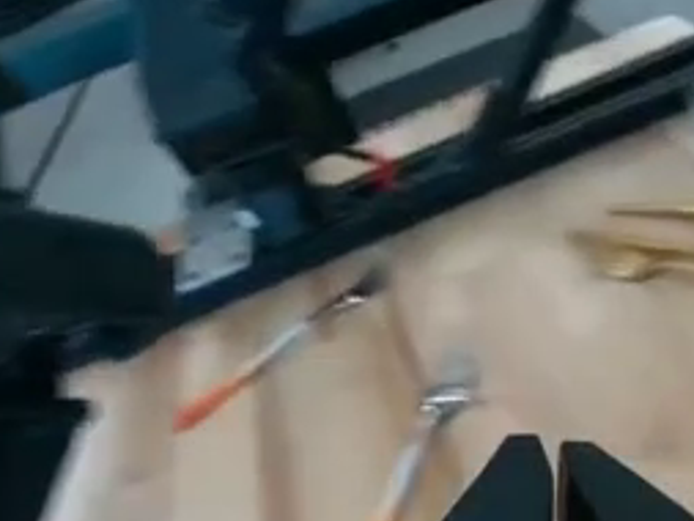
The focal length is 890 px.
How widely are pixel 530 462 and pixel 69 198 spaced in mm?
3562

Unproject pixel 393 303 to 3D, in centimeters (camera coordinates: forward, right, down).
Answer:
(54.7, 3.0, 2.6)

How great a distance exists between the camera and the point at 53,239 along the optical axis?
21.5cm

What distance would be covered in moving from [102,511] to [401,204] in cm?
27.2

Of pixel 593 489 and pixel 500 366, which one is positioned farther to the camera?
pixel 500 366

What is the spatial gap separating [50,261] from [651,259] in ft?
1.152

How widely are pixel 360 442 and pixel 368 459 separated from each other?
0.046 ft

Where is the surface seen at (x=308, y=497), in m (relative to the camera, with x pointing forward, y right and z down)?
(0.431, -0.017, 0.115)

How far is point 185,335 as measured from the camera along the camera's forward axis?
617mm

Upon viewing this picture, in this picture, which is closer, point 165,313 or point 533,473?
point 533,473

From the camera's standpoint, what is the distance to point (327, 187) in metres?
0.663

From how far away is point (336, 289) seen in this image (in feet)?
1.929

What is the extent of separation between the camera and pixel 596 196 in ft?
1.826

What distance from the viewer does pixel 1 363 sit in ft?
0.773

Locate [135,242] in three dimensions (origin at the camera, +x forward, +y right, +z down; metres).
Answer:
(0.229, -0.051, -0.004)

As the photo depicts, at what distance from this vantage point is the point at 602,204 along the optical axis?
0.545 m

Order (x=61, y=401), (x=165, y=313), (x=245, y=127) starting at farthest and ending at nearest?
(x=245, y=127), (x=61, y=401), (x=165, y=313)

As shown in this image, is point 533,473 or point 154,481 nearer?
point 533,473

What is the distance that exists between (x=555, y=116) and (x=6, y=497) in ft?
1.607

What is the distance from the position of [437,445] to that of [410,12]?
2.100 feet

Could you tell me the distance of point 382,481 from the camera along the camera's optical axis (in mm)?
418

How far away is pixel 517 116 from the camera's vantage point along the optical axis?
1.954ft

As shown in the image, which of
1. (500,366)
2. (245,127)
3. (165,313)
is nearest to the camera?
(165,313)
